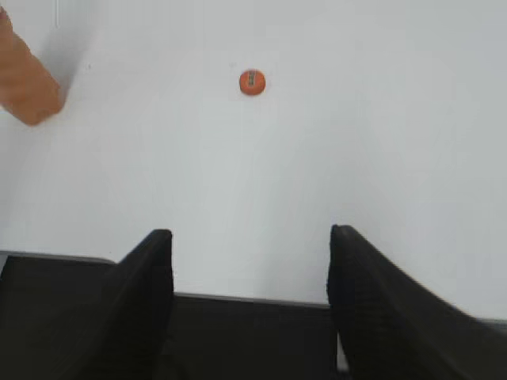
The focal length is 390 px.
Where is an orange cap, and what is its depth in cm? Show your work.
Pixel: (252, 81)
Endpoints: (240, 82), (265, 82)
Size in the image = 265 - 240 = 25 px
Real size: about 2.6 cm
Depth = focal length * real size / size in the image = 390 * 2.6 / 25 = 40.6 cm
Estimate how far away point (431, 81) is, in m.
0.380
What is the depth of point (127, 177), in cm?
37.1
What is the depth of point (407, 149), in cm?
35.3
